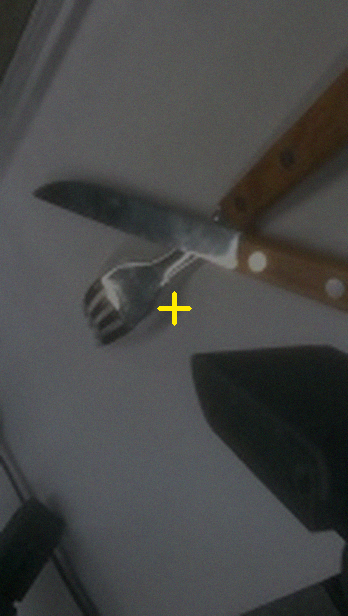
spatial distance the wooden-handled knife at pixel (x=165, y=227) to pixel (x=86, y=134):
5.8 cm.
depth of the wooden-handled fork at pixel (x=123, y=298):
24.0 cm.
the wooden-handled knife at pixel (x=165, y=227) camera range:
22.4 cm.
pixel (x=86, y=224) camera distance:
26.4 cm.
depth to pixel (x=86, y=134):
24.7 cm.
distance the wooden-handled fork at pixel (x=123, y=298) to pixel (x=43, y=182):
7.4 cm.
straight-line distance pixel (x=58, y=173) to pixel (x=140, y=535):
16.8 cm.
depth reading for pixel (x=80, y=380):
29.9 cm.
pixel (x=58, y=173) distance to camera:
26.6 cm.
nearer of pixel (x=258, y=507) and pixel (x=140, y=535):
Pixel (x=258, y=507).
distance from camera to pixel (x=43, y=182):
27.5 cm.
